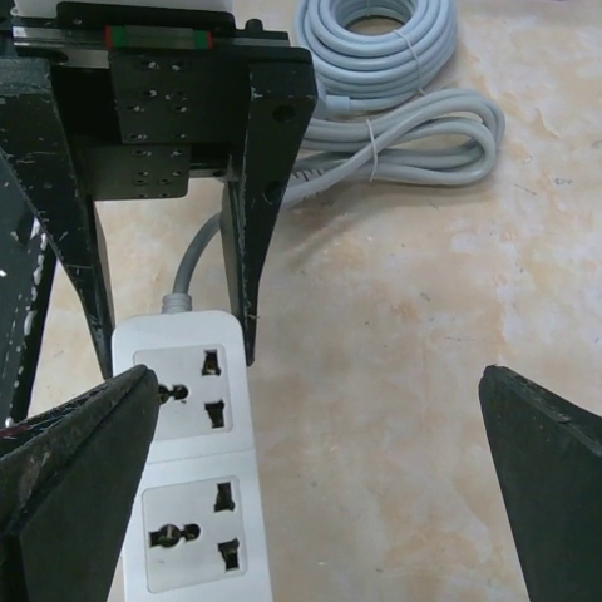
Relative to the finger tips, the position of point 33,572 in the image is lower.
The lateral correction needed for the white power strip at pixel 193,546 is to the left.
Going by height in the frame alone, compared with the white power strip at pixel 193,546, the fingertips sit higher.
